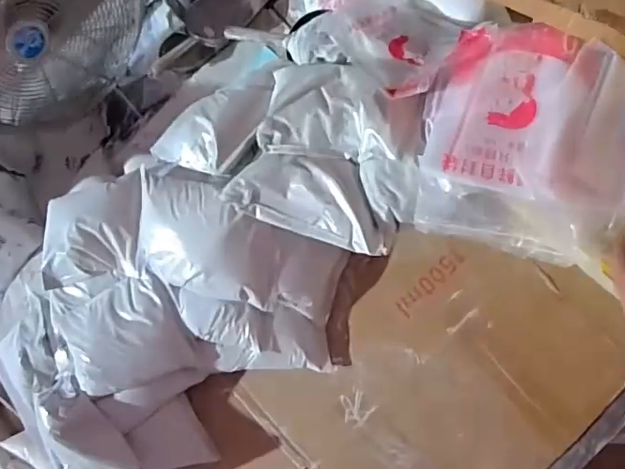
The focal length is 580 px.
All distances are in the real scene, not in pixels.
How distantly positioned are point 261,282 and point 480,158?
35.3 cm

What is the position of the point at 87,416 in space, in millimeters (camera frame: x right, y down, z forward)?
(-379, 296, 861)

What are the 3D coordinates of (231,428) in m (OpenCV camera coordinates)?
(-0.144, 0.312, 0.904)

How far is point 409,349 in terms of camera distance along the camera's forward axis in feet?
2.740

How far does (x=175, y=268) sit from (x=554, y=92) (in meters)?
0.590

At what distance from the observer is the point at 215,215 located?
2.671 ft

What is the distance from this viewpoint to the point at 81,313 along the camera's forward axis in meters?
0.900

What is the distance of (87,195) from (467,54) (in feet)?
2.084

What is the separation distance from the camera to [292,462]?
0.864 metres

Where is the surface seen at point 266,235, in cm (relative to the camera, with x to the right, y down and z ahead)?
(-6.4, 0.2, 81.1)

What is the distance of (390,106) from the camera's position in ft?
2.494

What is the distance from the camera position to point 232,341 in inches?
33.98

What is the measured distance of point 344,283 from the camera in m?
0.876

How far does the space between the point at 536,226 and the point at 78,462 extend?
0.790 metres

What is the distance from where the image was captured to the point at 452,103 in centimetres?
72.9

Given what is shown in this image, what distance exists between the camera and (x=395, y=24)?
848 mm
